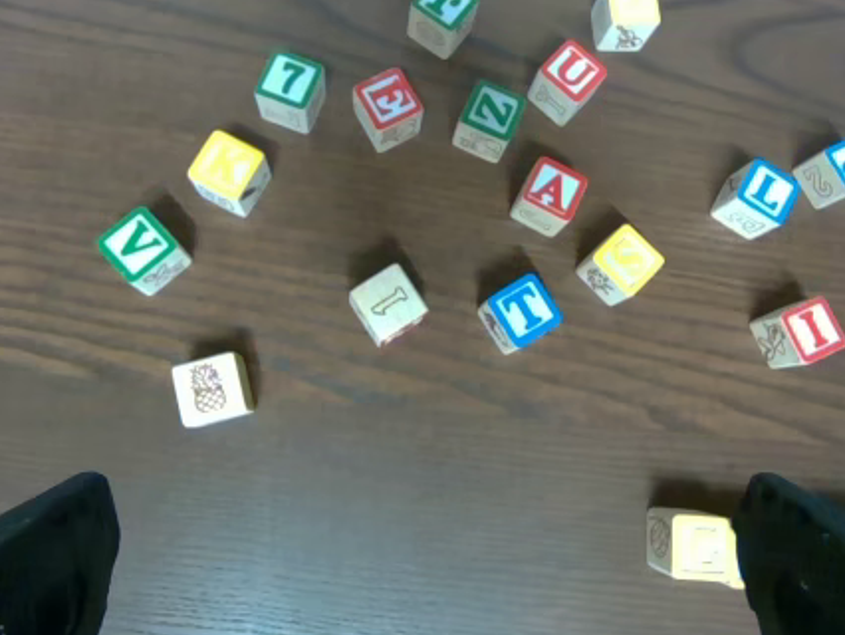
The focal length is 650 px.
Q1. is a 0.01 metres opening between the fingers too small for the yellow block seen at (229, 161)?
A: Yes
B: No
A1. A

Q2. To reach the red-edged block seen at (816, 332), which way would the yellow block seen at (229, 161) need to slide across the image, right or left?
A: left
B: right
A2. B

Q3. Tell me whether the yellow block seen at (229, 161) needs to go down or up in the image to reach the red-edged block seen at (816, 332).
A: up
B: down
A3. B

